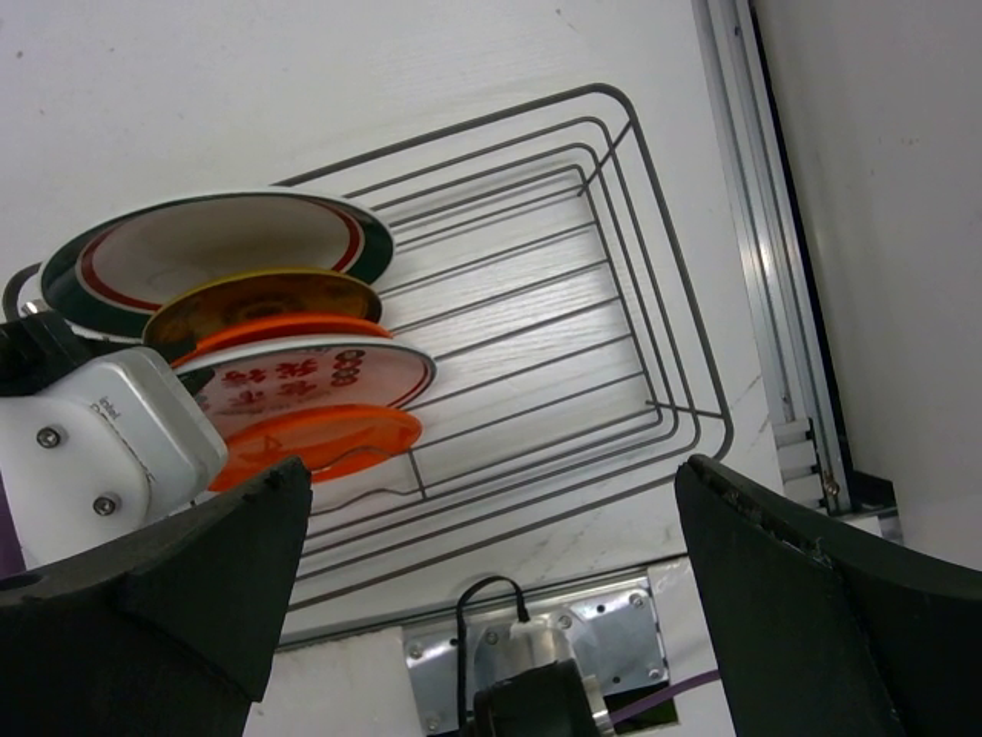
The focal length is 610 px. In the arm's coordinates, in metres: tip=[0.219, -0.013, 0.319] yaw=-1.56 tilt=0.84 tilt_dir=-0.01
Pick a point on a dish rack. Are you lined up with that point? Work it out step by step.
Dish rack: at (537, 275)
Where the gripper would land, going straight down: (488, 403)
Offset right in the picture ≈ 0.040 m
Offset up in the picture ≈ 0.101 m
Picture right, in the arm's axes = (cos(yaw), sin(yaw)) = (cos(-1.56), sin(-1.56)) = (0.011, -1.000)
Picture up, in the arm's axes = (-sin(yaw), cos(yaw)) = (1.000, 0.011)
Move = offset right × picture right + offset up × picture up = 0.040 × (0.011, -1.000) + 0.101 × (1.000, 0.011) = (0.101, -0.039) m
Goal = tip + move = (0.219, -0.013) + (0.101, -0.039) = (0.320, -0.052) m
Distance to move = √(0.101² + (-0.039)²) = 0.108 m
Lined up (within 0.02 m)? 0.108 ≥ 0.02, so no
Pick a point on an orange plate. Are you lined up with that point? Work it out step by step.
Orange plate: at (301, 323)
Where the gripper would land, going straight down: (488, 403)
Offset right in the picture ≈ -0.104 m
Offset up in the picture ≈ 0.053 m
Picture right, in the arm's axes = (cos(yaw), sin(yaw)) = (cos(-1.56), sin(-1.56)) = (0.011, -1.000)
Picture up, in the arm's axes = (-sin(yaw), cos(yaw)) = (1.000, 0.011)
Move = offset right × picture right + offset up × picture up = -0.104 × (0.011, -1.000) + 0.053 × (1.000, 0.011) = (0.052, 0.105) m
Goal = tip + move = (0.219, -0.013) + (0.052, 0.105) = (0.271, 0.092) m
Distance to move = √(0.052² + 0.105²) = 0.117 m
Lined up (within 0.02 m)? 0.117 ≥ 0.02, so no
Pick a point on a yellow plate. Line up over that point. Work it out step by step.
Yellow plate: at (223, 303)
Where the gripper would land, going straight down: (488, 403)
Offset right in the picture ≈ -0.158 m
Offset up in the picture ≈ 0.068 m
Picture right, in the arm's axes = (cos(yaw), sin(yaw)) = (cos(-1.56), sin(-1.56)) = (0.011, -1.000)
Picture up, in the arm's axes = (-sin(yaw), cos(yaw)) = (1.000, 0.011)
Move = offset right × picture right + offset up × picture up = -0.158 × (0.011, -1.000) + 0.068 × (1.000, 0.011) = (0.066, 0.159) m
Goal = tip + move = (0.219, -0.013) + (0.066, 0.159) = (0.285, 0.146) m
Distance to move = √(0.066² + 0.159²) = 0.172 m
Lined up before moving (within 0.02 m)? 0.172 ≥ 0.02, so no
